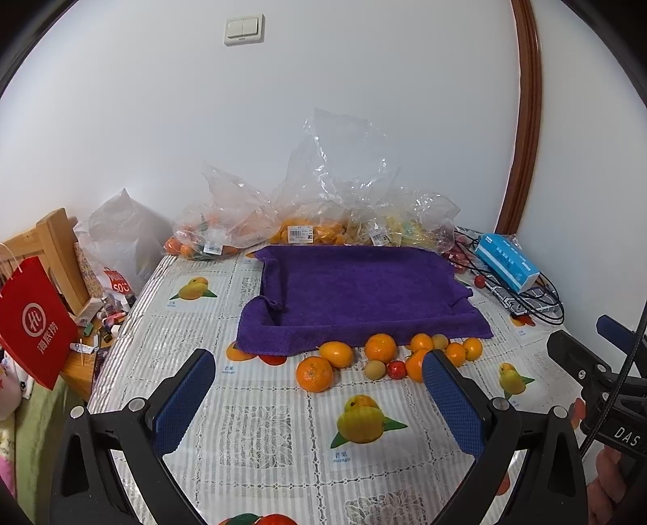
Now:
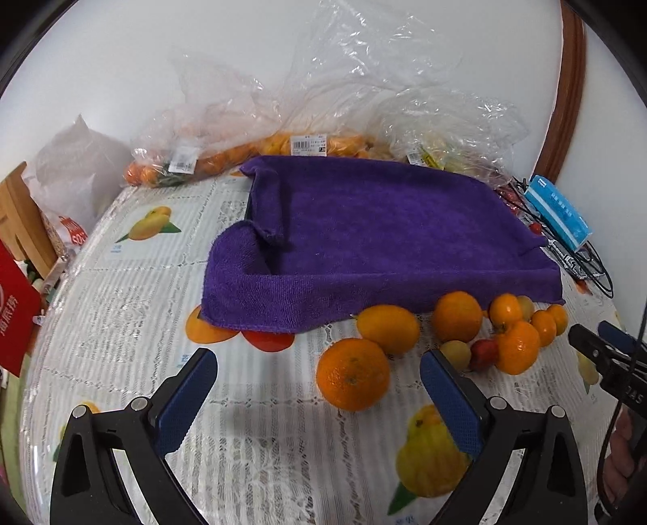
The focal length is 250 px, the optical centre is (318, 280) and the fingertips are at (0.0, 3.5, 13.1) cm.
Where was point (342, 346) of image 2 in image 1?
[307, 359]
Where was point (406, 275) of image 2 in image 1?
[353, 325]
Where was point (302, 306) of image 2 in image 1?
[290, 341]
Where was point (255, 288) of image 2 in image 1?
[266, 332]
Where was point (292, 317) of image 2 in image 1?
[285, 347]
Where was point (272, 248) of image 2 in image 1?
[275, 311]
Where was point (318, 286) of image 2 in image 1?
[298, 331]
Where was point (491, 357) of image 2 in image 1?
[401, 371]
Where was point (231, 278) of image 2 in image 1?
[254, 327]
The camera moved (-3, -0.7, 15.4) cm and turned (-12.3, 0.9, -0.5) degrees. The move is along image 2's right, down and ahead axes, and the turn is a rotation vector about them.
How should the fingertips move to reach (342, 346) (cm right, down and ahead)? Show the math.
Same point in image 1: (307, 359)
Lens distortion: small
Corrected for the turn = (307, 359) rotated by (12.3, -0.9, 0.5) degrees = (303, 303)
Parallax in y = 303 - 346 = -43 px
Pixels from centre = 303 - 280 = 23 px
Depth = (focal length * move down - pixels from centre * move ahead) / parallax = (250 * (-0.7) - 23 * 15.4) / (-43) = (-175 - 354.2) / (-43) = -529.2 / (-43) = 12.3 cm
Right of the camera ≈ 1.2 cm
Down from the camera ≈ 3.4 cm
Offset = (right, down, depth) - fingertips = (1.2, 3.4, 12.3) - (0.0, 3.5, 13.1) = (1.2, -0.1, -0.8) cm
Between the fingers? yes
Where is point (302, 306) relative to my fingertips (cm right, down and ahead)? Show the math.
Same point in image 1: (290, 341)
Lens distortion: too large to triangulate
Depth by eye ≈ 15.2 cm
Right of the camera = (x - centre x) * depth / focal length = (302 - 318) * 15.2 / 250 = -1.0 cm
Down from the camera = (y - centre y) * depth / focal length = (306 - 280) * 15.2 / 250 = 1.6 cm
Offset = (right, down, depth) - fingertips = (-1.0, 1.6, 15.2) - (0.0, 3.5, 13.1) = (-1.0, -1.9, 2.1) cm
Between the fingers? no
